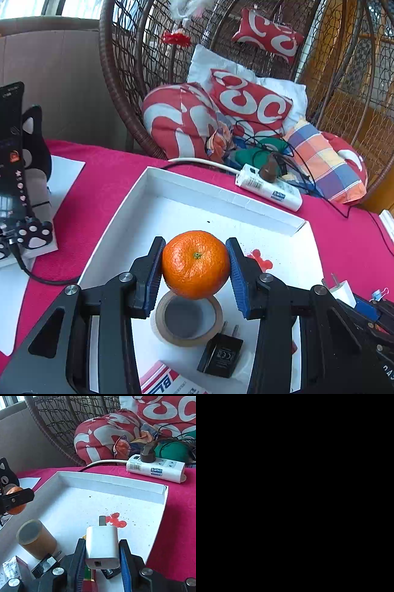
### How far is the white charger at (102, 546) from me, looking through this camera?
0.107 m.

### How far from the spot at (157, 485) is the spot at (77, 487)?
0.181 m.

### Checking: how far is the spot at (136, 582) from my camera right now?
0.067 m.

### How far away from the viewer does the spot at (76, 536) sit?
0.240 m.

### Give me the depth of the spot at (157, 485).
0.232 m.

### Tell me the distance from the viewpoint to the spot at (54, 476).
0.344 m.

